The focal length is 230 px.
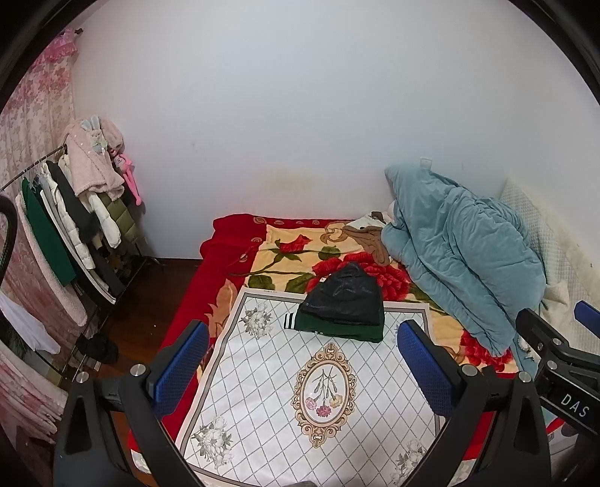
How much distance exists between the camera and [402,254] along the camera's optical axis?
0.92 m

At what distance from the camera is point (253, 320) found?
79.7cm

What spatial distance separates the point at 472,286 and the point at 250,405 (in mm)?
829

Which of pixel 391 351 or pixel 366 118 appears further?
pixel 366 118

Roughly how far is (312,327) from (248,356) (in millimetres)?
236

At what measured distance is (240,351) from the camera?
27.40 inches

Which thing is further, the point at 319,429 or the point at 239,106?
the point at 239,106

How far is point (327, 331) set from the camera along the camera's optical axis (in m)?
0.73

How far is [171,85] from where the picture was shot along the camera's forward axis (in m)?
0.85

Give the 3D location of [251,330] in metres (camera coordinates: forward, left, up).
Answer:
(0.762, 0.169, -0.274)

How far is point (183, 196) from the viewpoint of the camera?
4.297 ft

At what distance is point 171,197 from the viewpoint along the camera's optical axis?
1.32m

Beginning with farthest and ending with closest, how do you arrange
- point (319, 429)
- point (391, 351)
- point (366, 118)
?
1. point (366, 118)
2. point (391, 351)
3. point (319, 429)

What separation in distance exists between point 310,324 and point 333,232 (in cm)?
56.3

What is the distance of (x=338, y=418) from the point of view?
1.678 feet

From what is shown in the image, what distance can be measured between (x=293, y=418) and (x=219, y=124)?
1293mm

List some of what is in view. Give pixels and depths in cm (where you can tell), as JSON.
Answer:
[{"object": "white patterned mat", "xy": [300, 393], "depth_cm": 58.3}, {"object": "red floral blanket", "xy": [285, 255], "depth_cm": 107.2}, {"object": "folded black jacket", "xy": [343, 296], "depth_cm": 79.6}, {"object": "crumpled teal duvet", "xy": [461, 259], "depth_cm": 71.5}, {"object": "folded dark green garment", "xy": [338, 330], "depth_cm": 72.0}, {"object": "clothes rack", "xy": [68, 225]}]

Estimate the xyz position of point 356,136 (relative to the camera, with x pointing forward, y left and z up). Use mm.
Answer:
(995, -275, 563)
